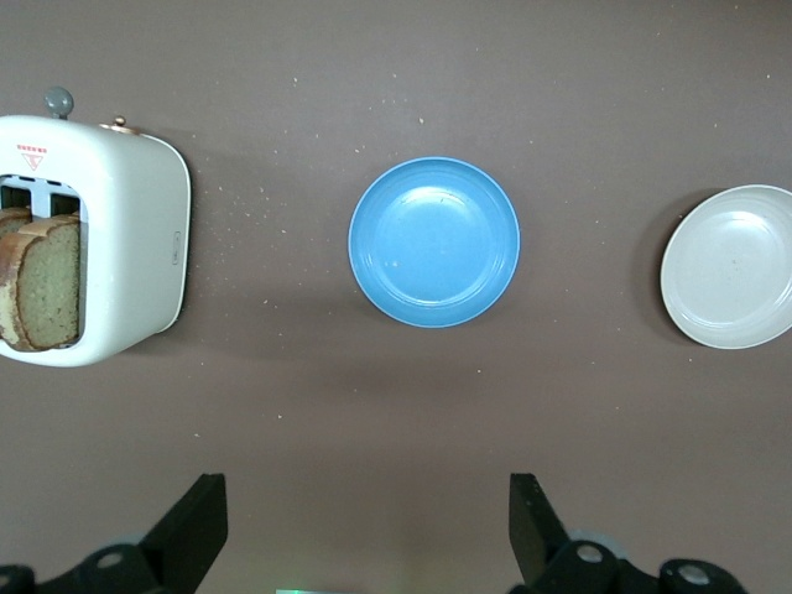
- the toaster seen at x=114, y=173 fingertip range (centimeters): 38.5
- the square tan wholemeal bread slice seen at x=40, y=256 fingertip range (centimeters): 36.0
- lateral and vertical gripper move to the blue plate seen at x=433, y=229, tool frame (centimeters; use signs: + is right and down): 4.9, -11.2
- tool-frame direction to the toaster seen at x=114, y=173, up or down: up
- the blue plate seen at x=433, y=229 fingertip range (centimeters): 43.5
